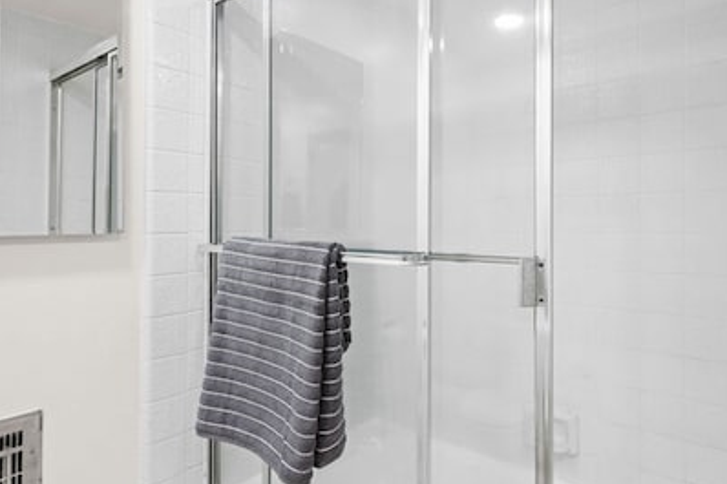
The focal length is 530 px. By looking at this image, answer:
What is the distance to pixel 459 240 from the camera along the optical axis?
1011 millimetres

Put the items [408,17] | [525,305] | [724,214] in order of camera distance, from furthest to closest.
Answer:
[724,214] > [408,17] > [525,305]

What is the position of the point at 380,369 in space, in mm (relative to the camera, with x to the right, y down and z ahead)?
(42, 273, 1148)

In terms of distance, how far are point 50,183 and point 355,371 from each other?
87 cm

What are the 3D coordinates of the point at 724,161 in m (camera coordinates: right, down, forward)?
(1.01, -0.23, 1.40)

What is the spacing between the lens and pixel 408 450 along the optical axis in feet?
3.58

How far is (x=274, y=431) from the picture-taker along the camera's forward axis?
1219mm

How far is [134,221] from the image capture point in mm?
1538

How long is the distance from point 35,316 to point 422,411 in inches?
37.7

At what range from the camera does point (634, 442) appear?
1.60 meters

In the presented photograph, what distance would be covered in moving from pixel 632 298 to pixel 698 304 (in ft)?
0.61

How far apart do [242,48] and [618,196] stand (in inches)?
48.7

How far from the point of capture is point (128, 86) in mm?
1514

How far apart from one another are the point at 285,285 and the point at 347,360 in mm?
221

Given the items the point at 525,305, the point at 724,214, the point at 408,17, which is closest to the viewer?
the point at 525,305

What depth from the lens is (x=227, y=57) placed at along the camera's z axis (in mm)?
1626

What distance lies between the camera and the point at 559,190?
1768 millimetres

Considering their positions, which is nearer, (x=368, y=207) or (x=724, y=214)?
(x=368, y=207)

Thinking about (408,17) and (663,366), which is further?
(663,366)

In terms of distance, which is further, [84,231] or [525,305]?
[84,231]

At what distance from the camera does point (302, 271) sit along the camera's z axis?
3.92 ft

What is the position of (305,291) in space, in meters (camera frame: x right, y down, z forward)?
(-0.12, 0.11, 1.18)

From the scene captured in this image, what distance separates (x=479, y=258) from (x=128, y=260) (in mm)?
1018
